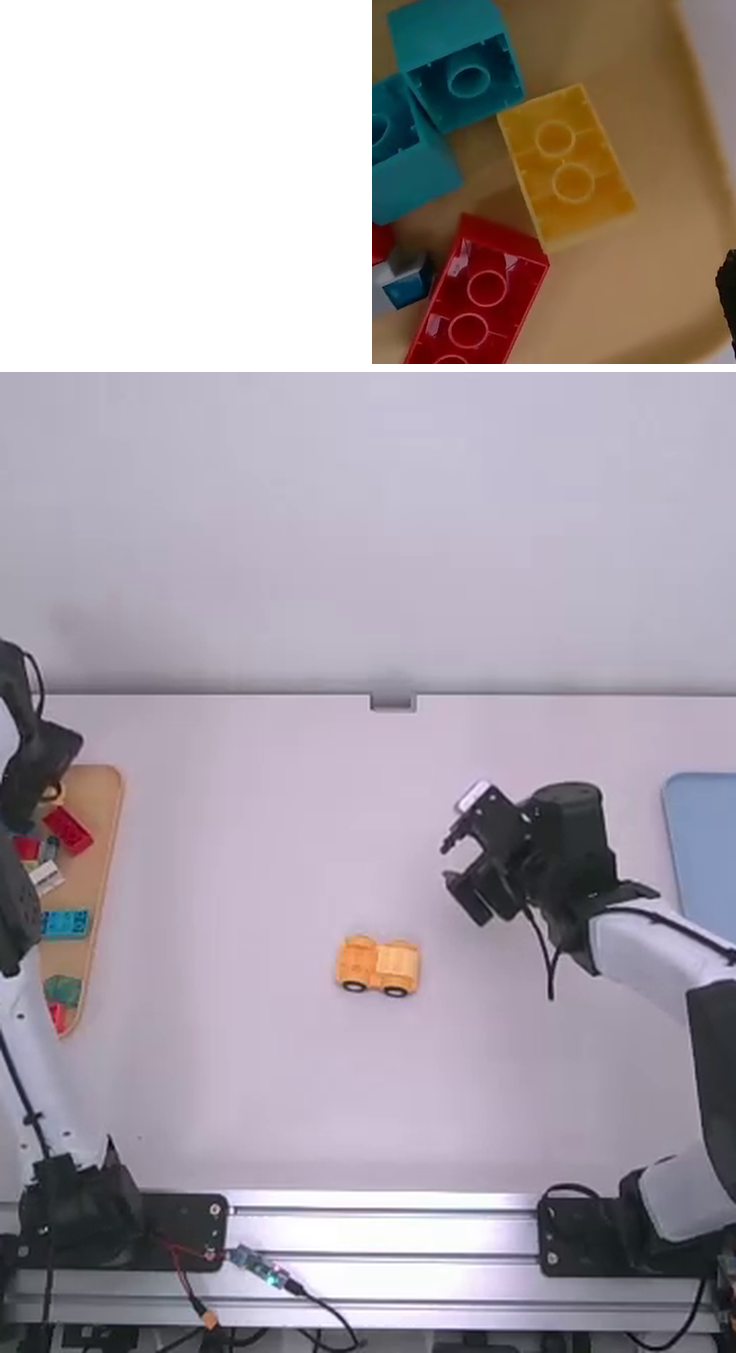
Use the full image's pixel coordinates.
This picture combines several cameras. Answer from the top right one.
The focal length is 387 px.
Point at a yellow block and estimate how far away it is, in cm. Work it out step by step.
Position in the image: (567, 171)
Endpoints: (538, 98), (590, 228)
Size in pixels = √((590 − 538)² + (228 − 98)²) = 140 px
True size ≈ 4.8 cm
Depth = focal length × true size ÷ size in pixels = 387 × 4.8 ÷ 140 = 13.3 cm
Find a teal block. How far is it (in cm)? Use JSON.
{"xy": [448, 28], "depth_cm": 11.1}
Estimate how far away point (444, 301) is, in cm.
12.8
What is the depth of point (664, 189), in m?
0.153
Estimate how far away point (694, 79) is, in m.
0.147
